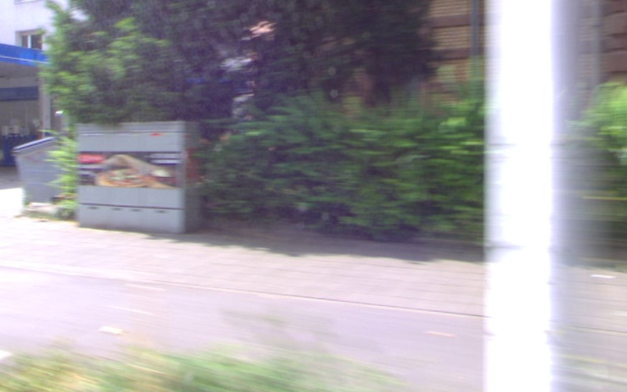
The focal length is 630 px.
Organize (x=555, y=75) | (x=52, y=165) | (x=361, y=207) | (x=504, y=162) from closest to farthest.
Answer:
(x=555, y=75)
(x=504, y=162)
(x=361, y=207)
(x=52, y=165)

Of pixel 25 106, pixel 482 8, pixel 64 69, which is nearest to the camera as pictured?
pixel 64 69

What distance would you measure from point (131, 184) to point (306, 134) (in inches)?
112

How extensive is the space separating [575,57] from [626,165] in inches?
211

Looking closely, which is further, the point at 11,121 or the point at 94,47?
the point at 11,121

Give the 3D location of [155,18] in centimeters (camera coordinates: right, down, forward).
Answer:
(-232, -249, 894)

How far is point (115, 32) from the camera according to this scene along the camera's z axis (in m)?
9.79

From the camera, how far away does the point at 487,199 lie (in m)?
7.64

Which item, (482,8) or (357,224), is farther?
(482,8)

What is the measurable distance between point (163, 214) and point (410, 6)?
459cm

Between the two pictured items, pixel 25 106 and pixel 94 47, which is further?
pixel 25 106

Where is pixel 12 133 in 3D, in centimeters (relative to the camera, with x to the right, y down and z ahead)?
(-1487, -291, 3010)

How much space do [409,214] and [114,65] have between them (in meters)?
4.88

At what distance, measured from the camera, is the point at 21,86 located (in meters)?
30.7

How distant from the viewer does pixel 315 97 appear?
889cm

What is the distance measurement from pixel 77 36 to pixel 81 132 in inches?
62.7

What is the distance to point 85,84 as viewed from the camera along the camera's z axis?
9432mm

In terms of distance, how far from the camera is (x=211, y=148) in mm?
10079

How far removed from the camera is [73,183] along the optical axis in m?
10.4

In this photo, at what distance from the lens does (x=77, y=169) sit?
32.7 feet

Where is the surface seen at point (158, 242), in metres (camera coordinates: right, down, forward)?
(-2.11, 0.60, 8.48)

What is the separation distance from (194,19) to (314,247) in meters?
3.53

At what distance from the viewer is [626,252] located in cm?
720
